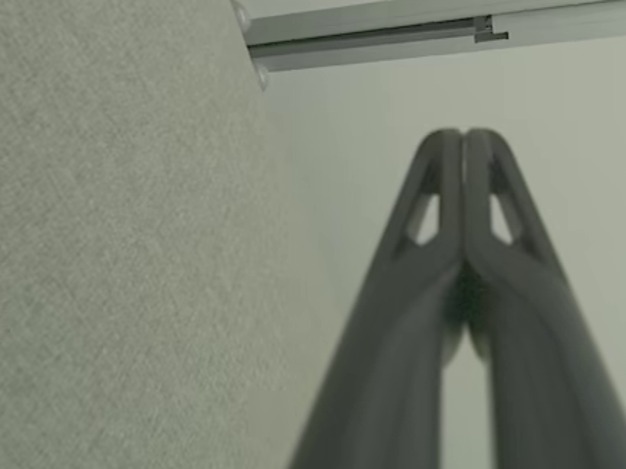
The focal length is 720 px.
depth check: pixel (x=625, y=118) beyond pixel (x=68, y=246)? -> yes
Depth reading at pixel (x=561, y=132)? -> Roughly 0.750 metres.
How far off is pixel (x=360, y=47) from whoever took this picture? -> The depth is 0.754 metres.
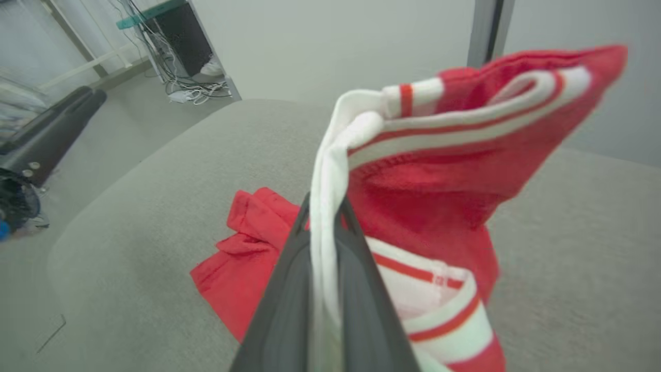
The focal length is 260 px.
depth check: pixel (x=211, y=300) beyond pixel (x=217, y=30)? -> no
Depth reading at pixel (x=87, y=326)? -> Roughly 0.256 metres.
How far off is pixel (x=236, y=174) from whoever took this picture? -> The depth is 0.375 metres.
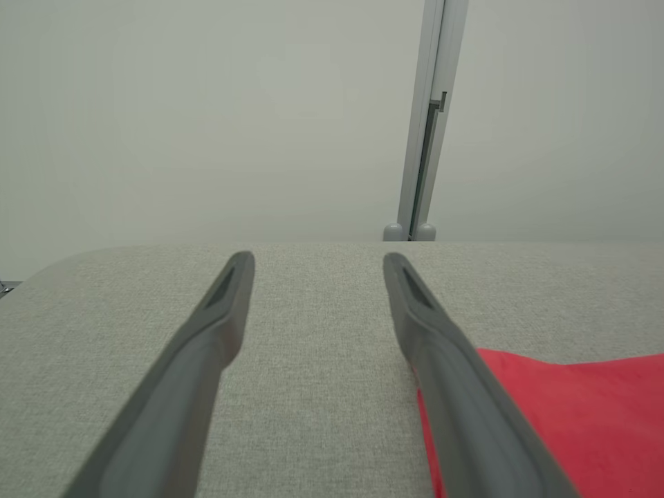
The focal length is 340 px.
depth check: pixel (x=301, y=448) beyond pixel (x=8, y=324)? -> no
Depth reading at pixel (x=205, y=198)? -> Roughly 0.726 metres.
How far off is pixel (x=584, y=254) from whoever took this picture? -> The depth is 0.394 metres.
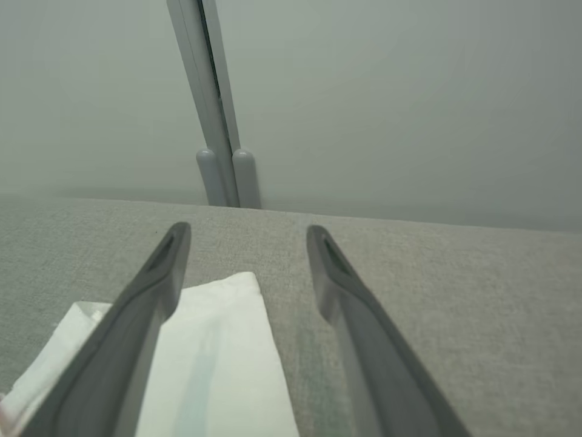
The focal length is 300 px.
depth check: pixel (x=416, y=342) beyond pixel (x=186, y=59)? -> no
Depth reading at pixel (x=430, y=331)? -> Roughly 0.178 metres.
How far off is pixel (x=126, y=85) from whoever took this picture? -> The depth is 0.457 metres.
